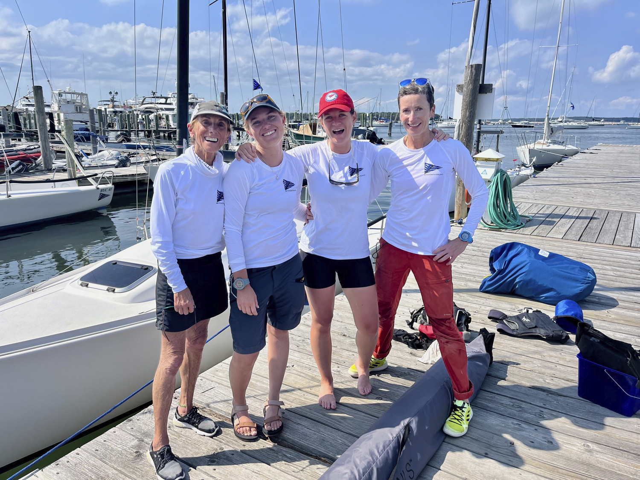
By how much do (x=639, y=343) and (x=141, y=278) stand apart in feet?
14.7

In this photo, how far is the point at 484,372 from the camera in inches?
116

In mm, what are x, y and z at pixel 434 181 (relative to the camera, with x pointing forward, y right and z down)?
(2438, 678, -348)

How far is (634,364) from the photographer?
2.49 metres

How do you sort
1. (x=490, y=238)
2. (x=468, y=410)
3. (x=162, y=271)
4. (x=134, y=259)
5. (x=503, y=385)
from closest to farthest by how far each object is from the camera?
1. (x=162, y=271)
2. (x=468, y=410)
3. (x=503, y=385)
4. (x=134, y=259)
5. (x=490, y=238)

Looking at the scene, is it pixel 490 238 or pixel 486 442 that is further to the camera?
pixel 490 238

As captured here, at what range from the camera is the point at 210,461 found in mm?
2340

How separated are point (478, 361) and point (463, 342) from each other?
606 millimetres

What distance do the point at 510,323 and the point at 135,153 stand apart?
22.7m

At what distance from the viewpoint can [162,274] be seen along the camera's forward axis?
221 cm

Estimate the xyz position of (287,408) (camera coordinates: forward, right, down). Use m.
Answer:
(2.81, -0.22, 1.15)

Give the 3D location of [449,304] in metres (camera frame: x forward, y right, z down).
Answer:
(2.46, 0.78, 0.38)

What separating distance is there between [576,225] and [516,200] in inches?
91.6

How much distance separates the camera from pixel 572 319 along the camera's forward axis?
367 centimetres

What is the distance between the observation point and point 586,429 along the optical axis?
99.9 inches

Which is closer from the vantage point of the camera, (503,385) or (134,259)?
(503,385)

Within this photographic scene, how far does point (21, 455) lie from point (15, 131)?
38.3m

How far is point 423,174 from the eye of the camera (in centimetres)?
246

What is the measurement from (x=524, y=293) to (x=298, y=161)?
10.5 ft

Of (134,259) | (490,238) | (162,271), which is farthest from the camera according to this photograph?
(490,238)

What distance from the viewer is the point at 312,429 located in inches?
102

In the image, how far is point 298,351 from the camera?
11.9 ft

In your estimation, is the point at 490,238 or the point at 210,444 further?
the point at 490,238
